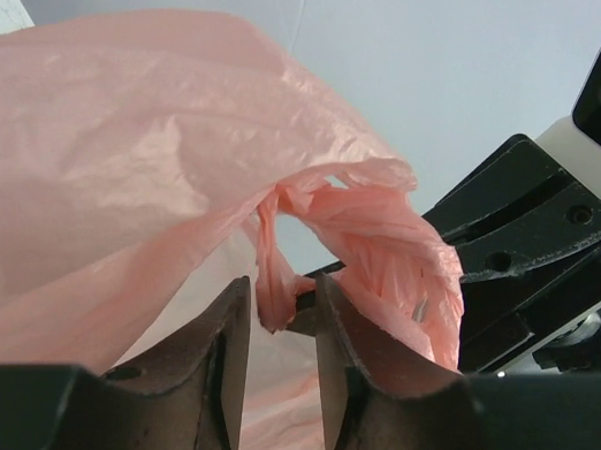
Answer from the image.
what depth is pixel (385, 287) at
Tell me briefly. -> The camera sees pixel (385, 287) at a depth of 0.133m.
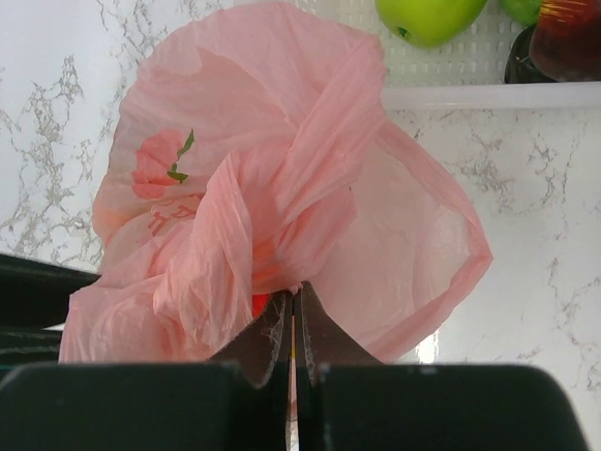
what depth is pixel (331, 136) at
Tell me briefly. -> The camera sees pixel (331, 136) at a depth of 0.137m.
